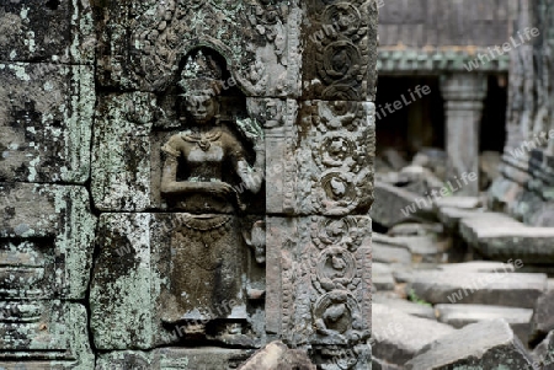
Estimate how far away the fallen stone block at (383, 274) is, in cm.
930.5
